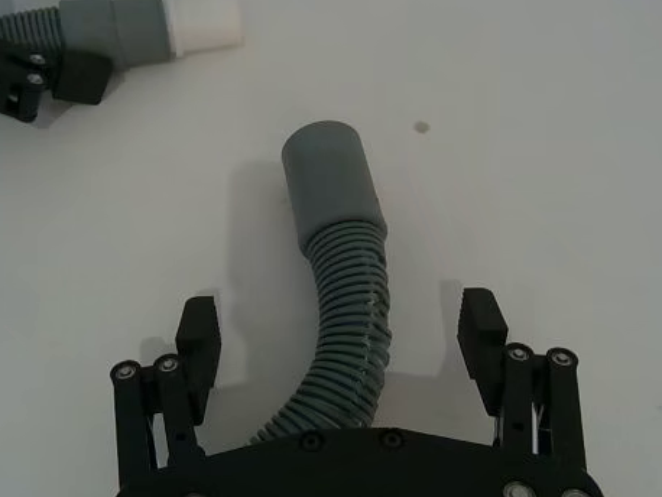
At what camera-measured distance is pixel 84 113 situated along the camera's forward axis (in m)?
0.21

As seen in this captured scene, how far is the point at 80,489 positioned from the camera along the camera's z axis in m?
0.15

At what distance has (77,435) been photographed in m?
0.15

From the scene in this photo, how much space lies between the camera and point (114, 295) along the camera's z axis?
0.17 metres

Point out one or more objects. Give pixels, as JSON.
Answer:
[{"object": "longer hose", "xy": [330, 179]}]

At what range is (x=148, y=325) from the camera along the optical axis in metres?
0.17

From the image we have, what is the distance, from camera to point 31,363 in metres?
0.16

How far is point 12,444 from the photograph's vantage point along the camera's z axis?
0.501 feet

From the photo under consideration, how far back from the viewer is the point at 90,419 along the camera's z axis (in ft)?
0.52
